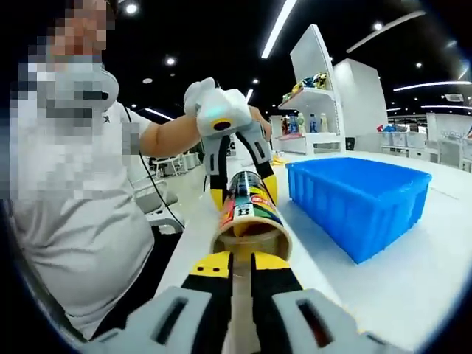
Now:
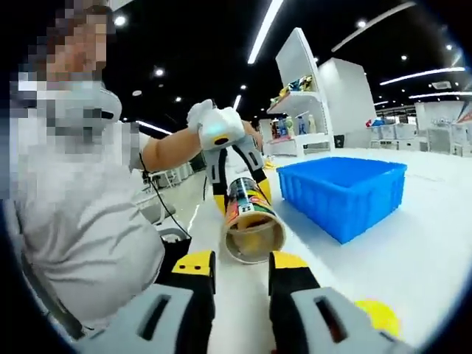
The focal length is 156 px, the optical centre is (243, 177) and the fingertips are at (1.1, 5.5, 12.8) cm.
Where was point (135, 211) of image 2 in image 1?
[125, 199]
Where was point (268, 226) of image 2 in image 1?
[269, 236]
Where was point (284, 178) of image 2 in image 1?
[294, 175]
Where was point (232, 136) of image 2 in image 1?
[235, 120]
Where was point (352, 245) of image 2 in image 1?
[368, 266]
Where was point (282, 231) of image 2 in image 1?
[288, 242]
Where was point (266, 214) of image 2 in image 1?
[268, 221]
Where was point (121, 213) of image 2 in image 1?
[107, 200]
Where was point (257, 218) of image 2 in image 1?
[257, 226]
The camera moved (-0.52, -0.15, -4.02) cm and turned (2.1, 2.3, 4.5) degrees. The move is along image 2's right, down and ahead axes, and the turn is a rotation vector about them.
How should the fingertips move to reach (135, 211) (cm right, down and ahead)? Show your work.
Same point in image 1: (125, 199)
Lens distortion: too large to triangulate
Depth ≈ 25.6 cm
Right of the camera ≈ -22.2 cm
Down from the camera ≈ 6.8 cm
Offset = (right, down, depth) - fingertips = (-22.2, 6.8, 25.6) - (1.1, 5.5, 12.8) = (-23.3, 1.3, 12.8) cm
Between the fingers? no
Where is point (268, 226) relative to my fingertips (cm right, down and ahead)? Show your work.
Same point in image 1: (269, 236)
Lens distortion: too large to triangulate
Depth ≈ 15.8 cm
Right of the camera ≈ 2.6 cm
Down from the camera ≈ 5.1 cm
Offset = (right, down, depth) - fingertips = (2.6, 5.1, 15.8) - (1.1, 5.5, 12.8) = (1.5, -0.4, 3.0) cm
Between the fingers? no
